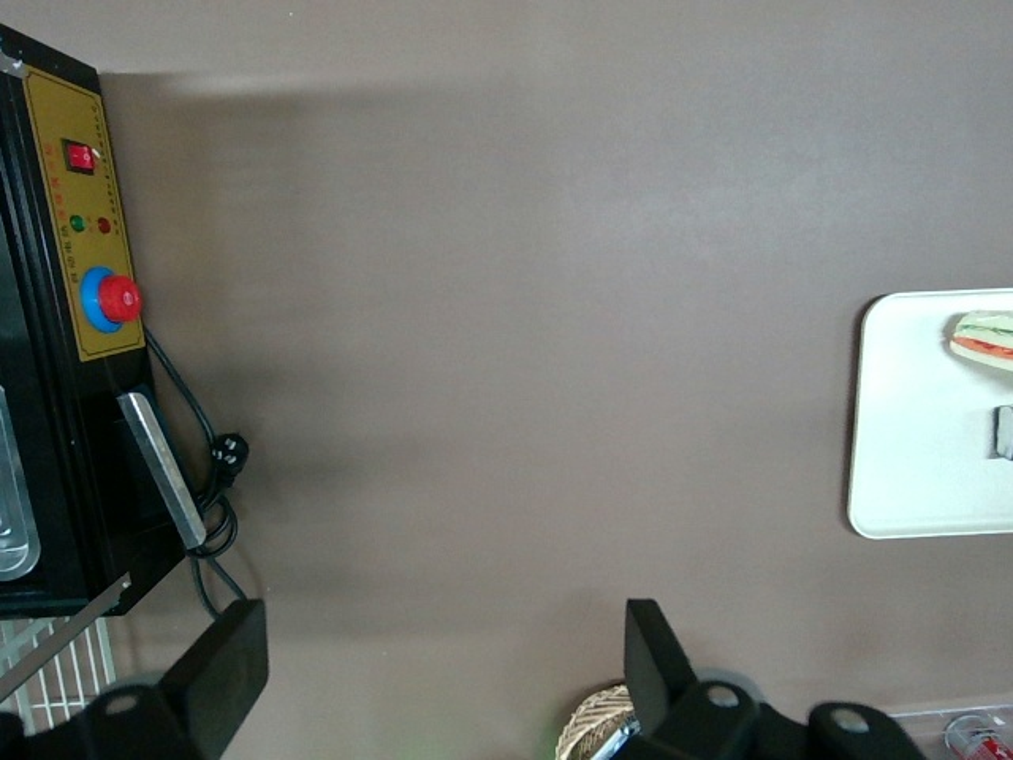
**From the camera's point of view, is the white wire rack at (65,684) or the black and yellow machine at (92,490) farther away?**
The white wire rack

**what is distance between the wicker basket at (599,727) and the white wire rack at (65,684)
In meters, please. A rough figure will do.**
0.56 metres

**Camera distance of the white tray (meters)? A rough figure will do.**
0.63 metres

